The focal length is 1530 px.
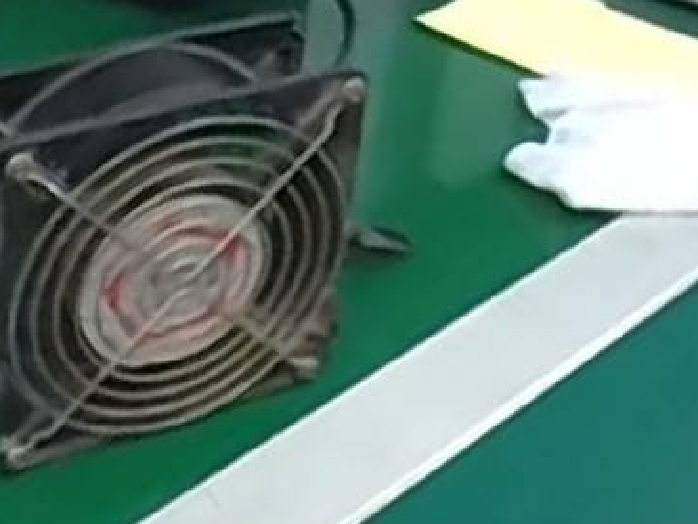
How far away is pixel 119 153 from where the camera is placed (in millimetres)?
418

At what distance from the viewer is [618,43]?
74.0 cm

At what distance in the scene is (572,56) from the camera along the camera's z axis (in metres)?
0.72

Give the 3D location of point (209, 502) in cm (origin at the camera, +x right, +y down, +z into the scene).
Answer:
(-4.2, 7.2, 45.6)

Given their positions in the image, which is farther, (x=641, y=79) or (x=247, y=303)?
(x=641, y=79)

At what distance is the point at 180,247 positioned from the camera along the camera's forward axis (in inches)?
17.82

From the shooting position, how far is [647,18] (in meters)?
0.78

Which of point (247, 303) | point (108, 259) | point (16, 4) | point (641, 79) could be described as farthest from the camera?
point (16, 4)

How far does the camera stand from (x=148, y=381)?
1.548 ft

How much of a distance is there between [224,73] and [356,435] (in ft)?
0.40

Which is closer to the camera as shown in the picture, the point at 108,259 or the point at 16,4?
the point at 108,259

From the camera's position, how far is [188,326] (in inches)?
18.52

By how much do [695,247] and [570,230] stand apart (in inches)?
1.93

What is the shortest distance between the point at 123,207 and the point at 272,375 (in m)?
0.10

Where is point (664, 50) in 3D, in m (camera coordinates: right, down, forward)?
(0.143, -0.098, 0.736)

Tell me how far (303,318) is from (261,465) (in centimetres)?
5.5

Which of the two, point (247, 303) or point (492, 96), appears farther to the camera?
point (492, 96)

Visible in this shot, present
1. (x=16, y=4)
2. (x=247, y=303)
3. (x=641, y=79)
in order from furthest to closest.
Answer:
(x=16, y=4), (x=641, y=79), (x=247, y=303)

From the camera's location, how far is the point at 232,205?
453 millimetres

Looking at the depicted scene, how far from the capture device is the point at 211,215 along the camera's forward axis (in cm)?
45.1

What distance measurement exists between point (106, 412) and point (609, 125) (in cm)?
27.7

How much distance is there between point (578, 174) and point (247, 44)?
0.19 m

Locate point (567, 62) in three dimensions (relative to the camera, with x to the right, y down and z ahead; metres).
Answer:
(0.097, -0.091, 0.716)
